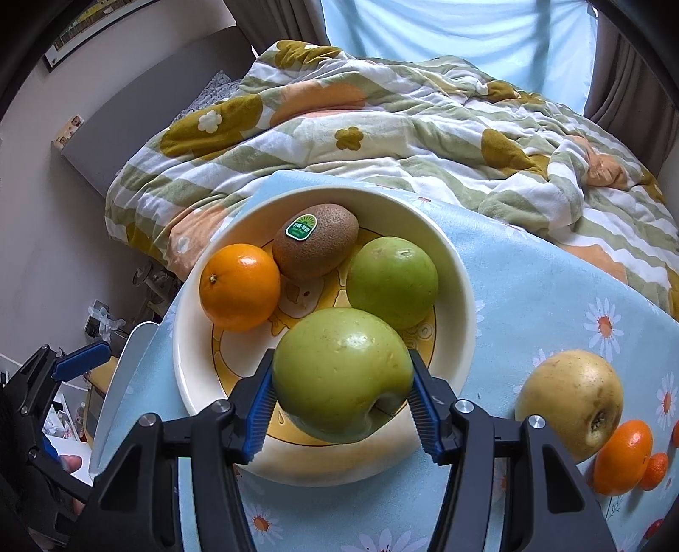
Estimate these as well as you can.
Given the large green apple, is the smaller green fruit near (393,283) down or up from it in the picture?
up
Which way, left or right, should the cream bowl near (461,293) be dragged across the image to reach the large green apple?
left
Taking the kiwi as the fixed target, in which direction, right or left, must the cream bowl near (461,293) travel within the frame?
left
Is the kiwi down or up from the large green apple as it appears in the image?
up
Is the width of the kiwi larger than 5 centimetres? Write 1 for yes and 0 for no.
1
Does moving the kiwi to where the large green apple is mean moving it farther from the camera or closer to the camera?
closer
Is the large green apple closer to the camera or farther from it than the cream bowl near (461,293)?
closer
What 3D move in camera directions (left/right, up/down, forward/back) takes the smaller green fruit near (393,283) to the position of the cream bowl near (461,293)? Answer in cm.
right 4.0 centimetres, down 0.5 centimetres and forward 0.5 centimetres
